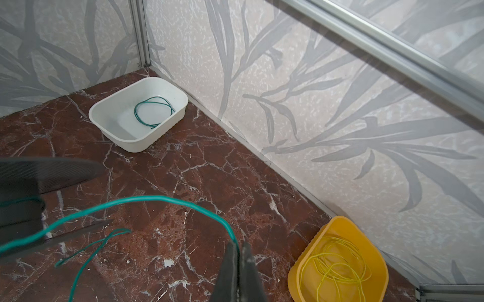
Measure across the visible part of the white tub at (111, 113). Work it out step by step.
Physical size: about 25.4 cm
Edge pixels: (107, 137), (171, 83)
Apparent size = sqrt((171 - 107)^2 + (137 - 83)^2) = 84 px
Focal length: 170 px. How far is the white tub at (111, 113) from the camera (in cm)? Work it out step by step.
Distance from the camera = focal length * physical size / apparent size = 170 * 25.4 / 84 = 51.4 cm
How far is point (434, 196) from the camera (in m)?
0.375
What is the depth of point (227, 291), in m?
0.062
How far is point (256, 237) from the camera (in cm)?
43.7
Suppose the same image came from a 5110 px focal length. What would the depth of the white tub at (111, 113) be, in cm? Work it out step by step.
Distance from the camera = focal length * physical size / apparent size = 5110 * 25.4 / 84 = 1545.2 cm
